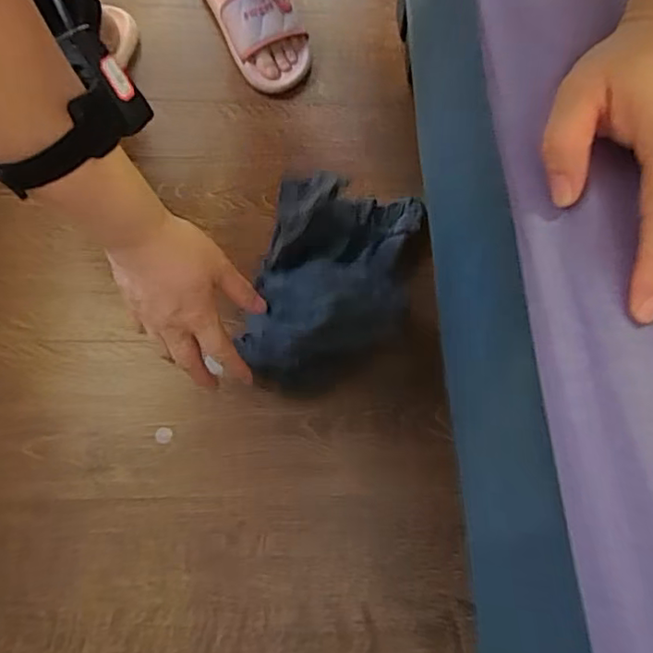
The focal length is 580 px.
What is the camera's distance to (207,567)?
0.614m

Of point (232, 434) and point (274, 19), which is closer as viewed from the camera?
point (232, 434)

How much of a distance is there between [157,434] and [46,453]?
0.403ft

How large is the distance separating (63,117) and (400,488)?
490 millimetres

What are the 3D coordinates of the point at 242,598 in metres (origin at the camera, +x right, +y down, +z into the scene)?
(-0.084, 0.270, 0.607)

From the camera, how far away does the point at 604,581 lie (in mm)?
235

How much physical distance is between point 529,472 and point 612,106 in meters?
0.230

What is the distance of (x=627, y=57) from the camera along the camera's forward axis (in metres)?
0.257

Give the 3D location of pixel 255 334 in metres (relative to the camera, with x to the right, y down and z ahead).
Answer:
(-0.073, 0.006, 0.600)

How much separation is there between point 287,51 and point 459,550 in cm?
65.4

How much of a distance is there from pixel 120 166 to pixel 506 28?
240 mm

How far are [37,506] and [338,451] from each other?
318 millimetres

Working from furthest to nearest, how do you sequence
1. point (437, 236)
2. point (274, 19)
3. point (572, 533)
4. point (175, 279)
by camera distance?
1. point (274, 19)
2. point (437, 236)
3. point (175, 279)
4. point (572, 533)

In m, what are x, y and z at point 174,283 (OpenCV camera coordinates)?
(-0.107, -0.032, 0.407)

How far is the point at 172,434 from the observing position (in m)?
0.637

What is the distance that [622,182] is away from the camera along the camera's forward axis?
25.3cm

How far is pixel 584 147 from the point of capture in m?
0.260

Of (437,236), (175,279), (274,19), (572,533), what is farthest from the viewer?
(274,19)

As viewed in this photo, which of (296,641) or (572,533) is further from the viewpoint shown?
(296,641)

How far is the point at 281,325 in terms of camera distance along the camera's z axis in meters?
0.588

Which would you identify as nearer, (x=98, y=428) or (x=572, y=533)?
(x=572, y=533)

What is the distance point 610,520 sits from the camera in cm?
22.9

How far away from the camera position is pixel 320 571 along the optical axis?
2.026ft
